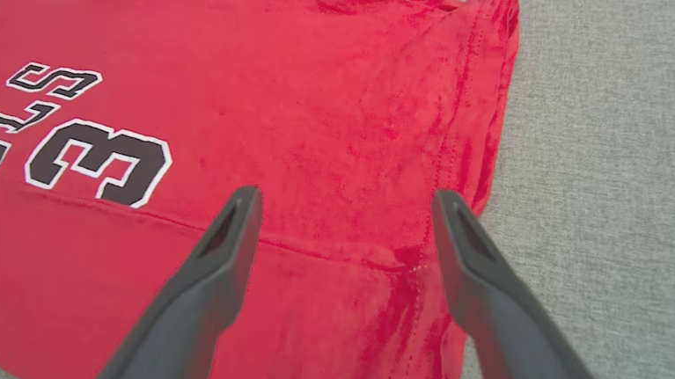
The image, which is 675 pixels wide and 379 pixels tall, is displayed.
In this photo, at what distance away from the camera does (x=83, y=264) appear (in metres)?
0.195

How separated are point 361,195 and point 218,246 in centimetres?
10.3

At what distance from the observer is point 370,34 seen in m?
0.237

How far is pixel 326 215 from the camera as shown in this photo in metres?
0.184

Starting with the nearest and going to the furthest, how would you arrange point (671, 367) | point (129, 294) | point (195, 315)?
point (195, 315)
point (671, 367)
point (129, 294)

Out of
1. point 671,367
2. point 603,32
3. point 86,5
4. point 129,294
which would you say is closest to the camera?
point 671,367

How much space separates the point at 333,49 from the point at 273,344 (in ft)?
0.508

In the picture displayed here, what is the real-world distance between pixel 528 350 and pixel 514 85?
0.167 metres

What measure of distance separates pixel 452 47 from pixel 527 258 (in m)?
0.110

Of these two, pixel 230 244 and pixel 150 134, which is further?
pixel 150 134

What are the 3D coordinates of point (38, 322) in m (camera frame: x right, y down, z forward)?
(-0.130, 0.058, 0.186)

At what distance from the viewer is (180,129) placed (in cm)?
22.2

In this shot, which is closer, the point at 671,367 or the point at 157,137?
the point at 671,367

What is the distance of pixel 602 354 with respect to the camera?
0.483ft

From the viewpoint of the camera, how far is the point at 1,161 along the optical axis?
0.764 ft

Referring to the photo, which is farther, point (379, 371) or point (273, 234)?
point (273, 234)

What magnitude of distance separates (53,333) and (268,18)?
19.8 cm

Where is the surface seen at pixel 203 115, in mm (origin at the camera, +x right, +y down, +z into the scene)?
(-71, -39, 225)

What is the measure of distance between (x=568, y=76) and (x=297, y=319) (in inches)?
6.66

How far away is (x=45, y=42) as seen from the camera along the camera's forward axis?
287 mm

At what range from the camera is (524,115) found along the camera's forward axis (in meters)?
0.198

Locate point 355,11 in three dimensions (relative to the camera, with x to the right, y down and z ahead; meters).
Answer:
(0.011, -0.104, 0.248)

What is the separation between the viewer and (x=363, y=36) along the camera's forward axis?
0.238 m
